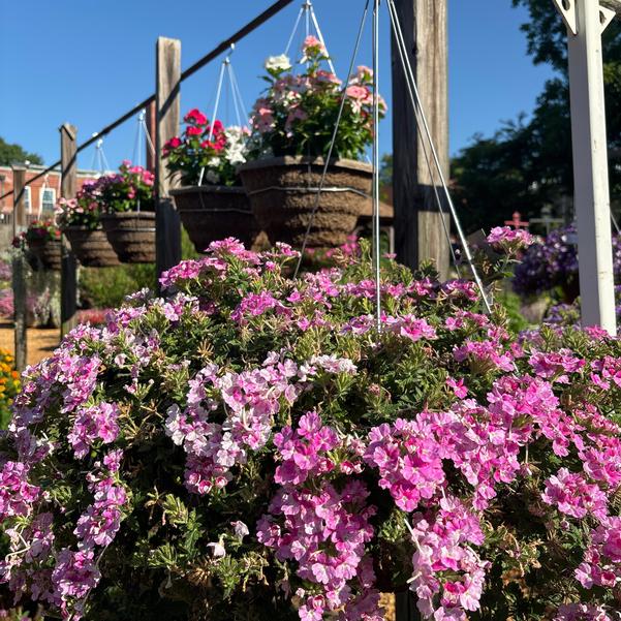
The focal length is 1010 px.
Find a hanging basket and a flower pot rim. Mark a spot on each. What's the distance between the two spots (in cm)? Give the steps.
Hanging basket: at (300, 197), depth ~ 241.3 cm
Flower pot rim: at (306, 161), depth ~ 241.6 cm
Difference across the image ~ 8.8 cm
Depth difference = 241.6 - 241.3 = 0.3 cm
Total distance = sqrt(difference across the image**2 + depth difference**2) = sqrt(8.8**2 + 0.3**2) = 8.8 cm
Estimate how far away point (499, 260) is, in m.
1.884
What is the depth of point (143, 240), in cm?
353.4
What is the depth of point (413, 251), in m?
2.196
